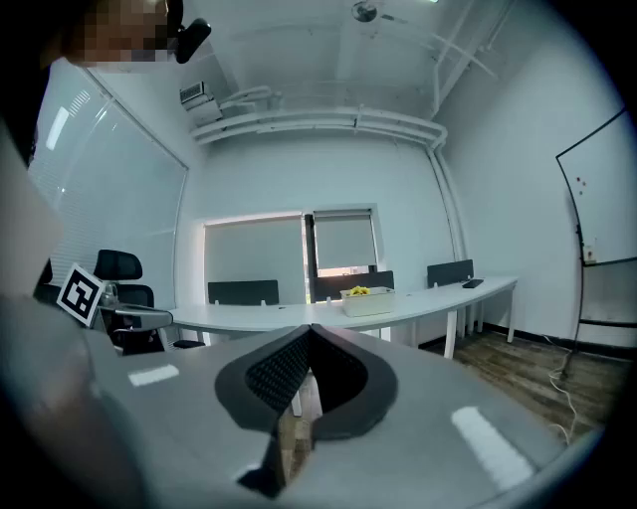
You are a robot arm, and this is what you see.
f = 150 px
Prompt: How far from the camera would you say the point at [247, 123] is?
A: 2.7 m B: 0.8 m C: 1.4 m
Response: C

Prompt: Report the point-to-point distance between the point at [437, 267] and the point at [247, 123].
A: 4.4 m B: 2.8 m
Response: B

Prompt: what depth is the point at [300, 118] at
A: 5.5 m B: 1.5 m C: 2.3 m D: 3.5 m
Response: B

Prompt: Give me the depth of the point at [189, 288].
A: 2.9 m B: 1.3 m
Response: B

Prompt: From the camera's point of view, is the point at [271, 261] more than 3.7 m away?
A: No B: Yes
Response: A

Prompt: So how far away from us is the point at [437, 267] in this picture?
A: 1.4 m B: 0.3 m C: 0.8 m D: 0.5 m
Response: A

Prompt: Compute the depth of the point at [349, 216] in camera coordinates.
A: 3.6 m B: 0.8 m C: 7.6 m D: 1.7 m
Response: D

Prompt: Determine whether the point at [436, 134] is positioned at a distance of less than 3 m from the camera.
A: Yes B: No
Response: A

